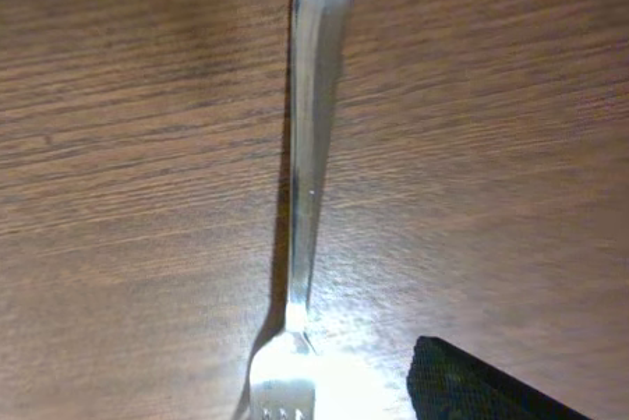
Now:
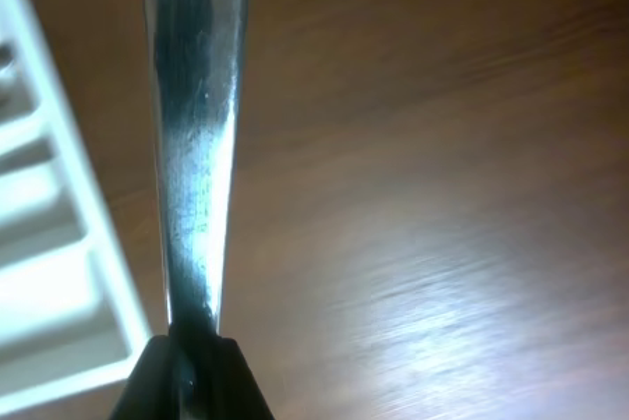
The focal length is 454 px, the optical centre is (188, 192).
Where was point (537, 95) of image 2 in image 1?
out of view
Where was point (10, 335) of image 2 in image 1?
out of view
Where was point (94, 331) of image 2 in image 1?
out of view
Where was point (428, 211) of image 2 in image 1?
out of view
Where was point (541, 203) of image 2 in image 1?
out of view
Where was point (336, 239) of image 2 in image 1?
out of view
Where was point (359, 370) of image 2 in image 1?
out of view
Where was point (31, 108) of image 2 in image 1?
out of view
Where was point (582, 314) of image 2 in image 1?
out of view
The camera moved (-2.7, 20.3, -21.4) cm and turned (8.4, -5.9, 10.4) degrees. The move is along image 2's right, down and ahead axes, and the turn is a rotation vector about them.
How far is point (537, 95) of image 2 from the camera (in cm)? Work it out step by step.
Same point in image 1: out of view, so can't triangulate
Estimated depth ≈ 37.6 cm
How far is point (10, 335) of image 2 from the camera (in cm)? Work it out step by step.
Same point in image 1: out of view, so can't triangulate
Estimated depth ≈ 41.0 cm
